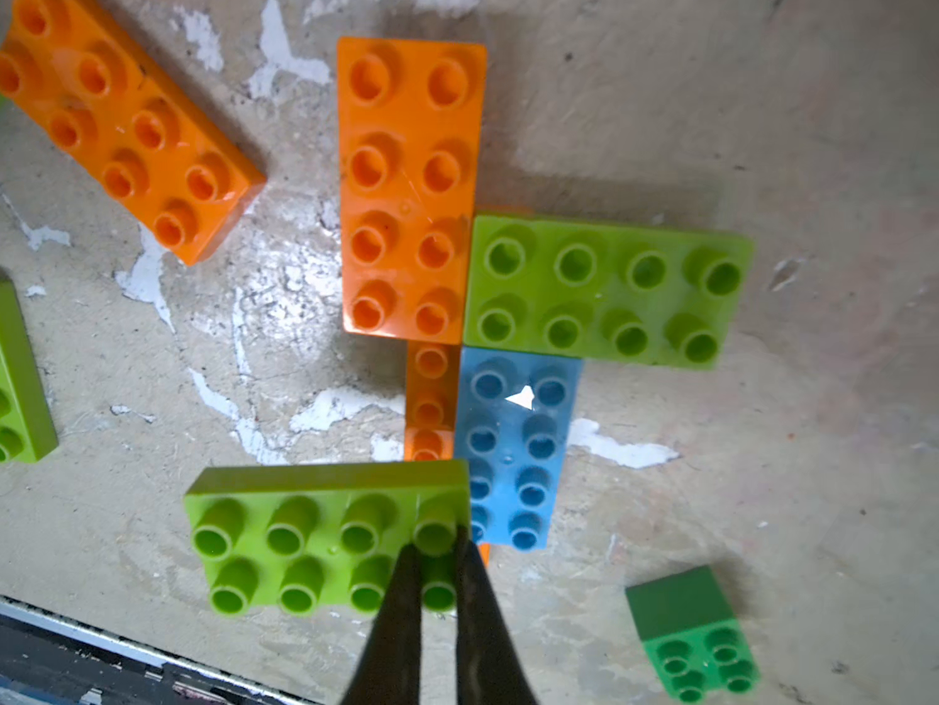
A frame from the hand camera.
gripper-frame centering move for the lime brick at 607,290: 41 millimeters right / 50 millimeters up
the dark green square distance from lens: 143 millimeters
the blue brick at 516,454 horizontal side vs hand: right
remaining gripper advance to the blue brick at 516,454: 31 millimeters
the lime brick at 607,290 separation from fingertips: 72 millimeters
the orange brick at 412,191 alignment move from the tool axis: 6 millimeters left / 70 millimeters up
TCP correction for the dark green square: 85 millimeters right / 61 millimeters down
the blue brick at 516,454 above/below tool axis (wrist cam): 3 millimeters up
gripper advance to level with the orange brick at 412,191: 38 millimeters
